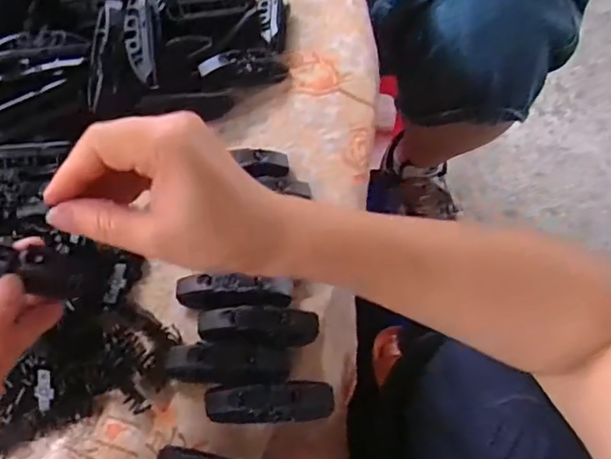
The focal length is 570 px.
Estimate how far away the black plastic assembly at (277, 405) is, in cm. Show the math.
Edge pixels: (205, 407), (334, 399)
True span ≈ 7.5 cm
Apparent span = √((334 - 205)² + (407 - 399)²) = 129 px
Depth = focal length · true span / apparent span = 570 · 7.5 / 129 = 33.1 cm
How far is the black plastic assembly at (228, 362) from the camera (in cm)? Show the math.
Edge pixels: (166, 359), (292, 367)
True span ≈ 7.4 cm
Apparent span = √((292 - 166)² + (367 - 359)²) = 126 px
Depth = focal length · true span / apparent span = 570 · 7.4 / 126 = 33.5 cm
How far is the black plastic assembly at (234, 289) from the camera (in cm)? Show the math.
Edge pixels: (176, 291), (292, 291)
True span ≈ 7.2 cm
Apparent span = 292 - 176 = 116 px
Depth = focal length · true span / apparent span = 570 · 7.2 / 116 = 35.4 cm
